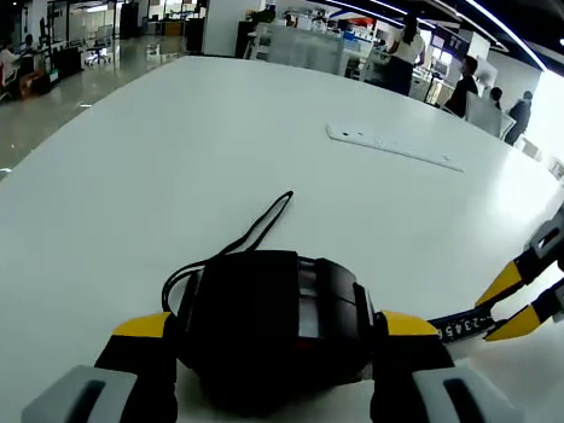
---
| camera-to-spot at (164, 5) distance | 161.8 in |
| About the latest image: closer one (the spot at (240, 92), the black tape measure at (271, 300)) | the black tape measure at (271, 300) |
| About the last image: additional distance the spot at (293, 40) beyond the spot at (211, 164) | 40.6 in |
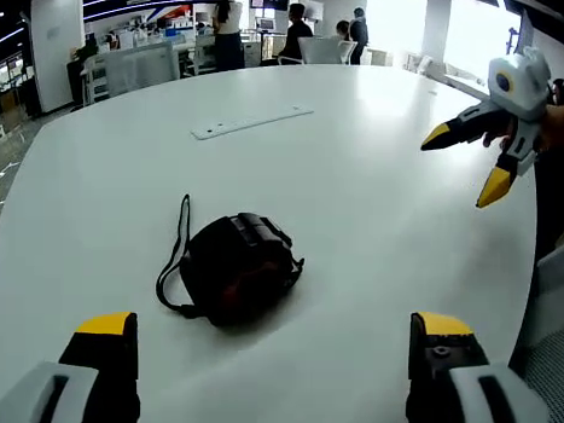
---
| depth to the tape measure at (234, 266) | 6.6 in |
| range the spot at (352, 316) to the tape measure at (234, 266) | 4.7 in |
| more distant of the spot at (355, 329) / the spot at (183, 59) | the spot at (183, 59) |
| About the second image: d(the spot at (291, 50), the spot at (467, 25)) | 153.3 in |
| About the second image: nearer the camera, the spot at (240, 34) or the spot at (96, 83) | the spot at (96, 83) |
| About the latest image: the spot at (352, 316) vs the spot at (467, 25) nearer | the spot at (352, 316) |
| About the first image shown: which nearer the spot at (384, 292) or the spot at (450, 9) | the spot at (384, 292) |
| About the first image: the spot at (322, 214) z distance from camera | 9.6 in |
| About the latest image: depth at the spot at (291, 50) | 104.9 in |
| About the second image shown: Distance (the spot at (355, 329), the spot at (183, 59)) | 146.8 in |
